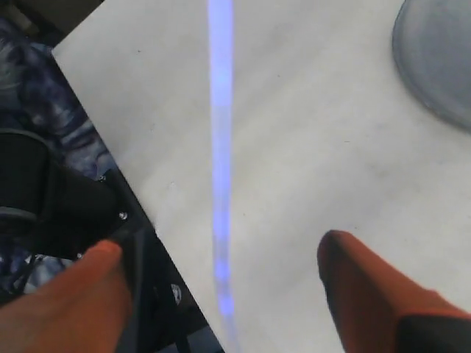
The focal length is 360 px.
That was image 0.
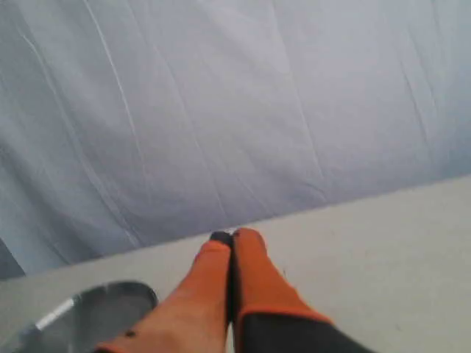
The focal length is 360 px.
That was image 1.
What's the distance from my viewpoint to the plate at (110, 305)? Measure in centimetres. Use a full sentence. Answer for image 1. The plate at (110, 305) appears at a camera distance of 61.7 centimeters.
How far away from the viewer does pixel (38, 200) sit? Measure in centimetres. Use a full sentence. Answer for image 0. Pixel (38, 200) has a depth from the camera of 35.1 centimeters.
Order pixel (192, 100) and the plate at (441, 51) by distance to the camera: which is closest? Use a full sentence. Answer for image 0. Of pixel (192, 100) and the plate at (441, 51), the shallower in depth is the plate at (441, 51).
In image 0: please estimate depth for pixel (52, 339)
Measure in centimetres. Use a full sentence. The camera sees pixel (52, 339) at a depth of 6.7 centimeters.
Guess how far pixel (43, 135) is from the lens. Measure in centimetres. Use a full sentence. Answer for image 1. The camera sees pixel (43, 135) at a depth of 84.8 centimeters.
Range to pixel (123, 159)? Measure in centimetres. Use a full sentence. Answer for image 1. Pixel (123, 159) lies at roughly 84.1 centimeters from the camera.
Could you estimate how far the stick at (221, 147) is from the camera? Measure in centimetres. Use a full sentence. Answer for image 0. The estimated depth of the stick at (221, 147) from the camera is 45.7 centimeters.
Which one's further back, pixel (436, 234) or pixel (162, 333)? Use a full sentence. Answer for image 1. As for pixel (436, 234) and pixel (162, 333), the farther away is pixel (436, 234).
